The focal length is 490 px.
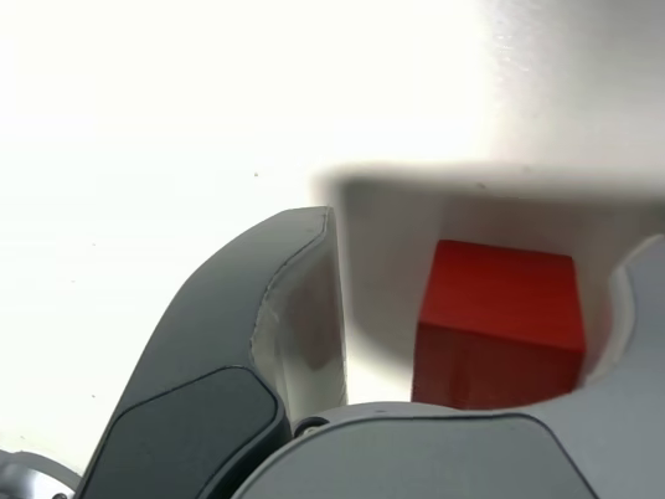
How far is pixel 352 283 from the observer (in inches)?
6.89

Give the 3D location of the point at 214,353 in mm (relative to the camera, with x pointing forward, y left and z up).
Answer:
(78, 19, -17)

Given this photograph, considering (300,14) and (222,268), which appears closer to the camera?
(222,268)

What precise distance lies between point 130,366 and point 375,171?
183mm

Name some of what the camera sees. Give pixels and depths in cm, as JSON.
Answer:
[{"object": "red cube", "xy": [501, 319], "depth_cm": 11.8}]

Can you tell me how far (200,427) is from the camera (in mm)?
67

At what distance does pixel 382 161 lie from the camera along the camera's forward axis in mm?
145

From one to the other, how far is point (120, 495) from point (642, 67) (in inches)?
5.21

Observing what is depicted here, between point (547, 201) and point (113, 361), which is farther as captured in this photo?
point (113, 361)

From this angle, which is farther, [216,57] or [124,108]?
[124,108]

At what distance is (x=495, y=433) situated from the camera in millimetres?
57

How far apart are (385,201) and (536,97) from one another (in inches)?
2.03

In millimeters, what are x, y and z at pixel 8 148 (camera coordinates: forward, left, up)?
(194, 131, 41)

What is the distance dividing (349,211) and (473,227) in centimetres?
3.9

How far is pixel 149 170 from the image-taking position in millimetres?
176

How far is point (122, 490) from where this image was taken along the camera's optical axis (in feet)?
0.199

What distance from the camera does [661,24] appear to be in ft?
0.347

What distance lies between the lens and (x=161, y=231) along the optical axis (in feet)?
0.627
